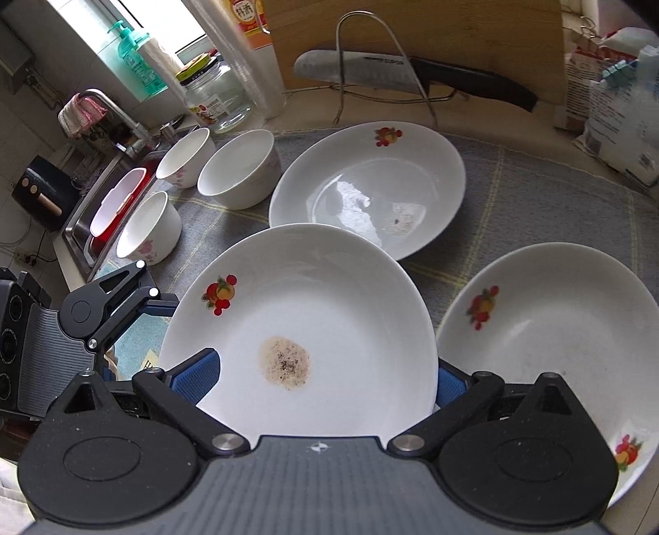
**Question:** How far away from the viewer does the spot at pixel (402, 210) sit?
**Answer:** It's about 25.8 centimeters away.

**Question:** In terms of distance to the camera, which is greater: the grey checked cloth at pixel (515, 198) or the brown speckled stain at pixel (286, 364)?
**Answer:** I think the grey checked cloth.

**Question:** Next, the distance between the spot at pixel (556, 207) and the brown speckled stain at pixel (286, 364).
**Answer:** Close to 25.2 centimeters.

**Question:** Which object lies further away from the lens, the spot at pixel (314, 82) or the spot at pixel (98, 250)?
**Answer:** The farther one is the spot at pixel (98, 250).

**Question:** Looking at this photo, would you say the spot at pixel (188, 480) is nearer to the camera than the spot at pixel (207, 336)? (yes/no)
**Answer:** Yes

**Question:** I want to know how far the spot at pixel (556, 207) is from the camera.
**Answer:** Estimated at 20.3 centimeters.

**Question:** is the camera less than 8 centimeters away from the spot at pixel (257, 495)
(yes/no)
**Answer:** Yes

